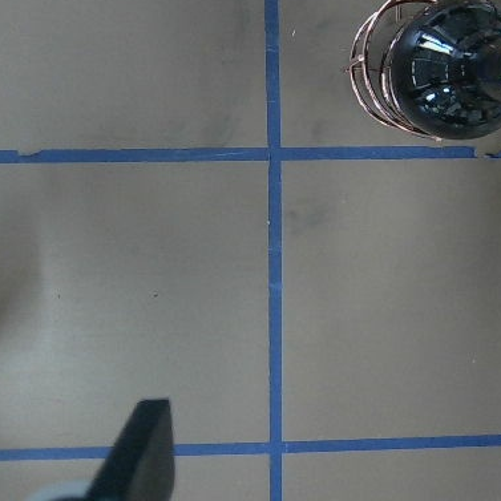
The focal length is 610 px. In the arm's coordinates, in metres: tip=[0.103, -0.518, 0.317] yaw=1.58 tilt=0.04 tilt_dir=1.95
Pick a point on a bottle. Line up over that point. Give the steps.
Bottle: at (461, 63)
Going straight down, the gripper lands at: (311, 226)
Offset right in the picture ≈ 0.063 m
Offset up in the picture ≈ 0.102 m
Picture right, in the arm's axes = (cos(yaw), sin(yaw)) = (cos(1.58), sin(1.58)) = (-0.009, 1.000)
Picture up, in the arm's axes = (-sin(yaw), cos(yaw)) = (-1.000, -0.009)
Move = offset right × picture right + offset up × picture up = 0.063 × (-0.009, 1.000) + 0.102 × (-1.000, -0.009) = (-0.103, 0.062) m
Target = tip + move = (0.103, -0.518) + (-0.103, 0.062) = (0.000, -0.456) m
Distance to move = √((-0.103)² + 0.062²) = 0.120 m
Lined up to begin with (within 0.02 m)? 0.120 ≥ 0.02, so no
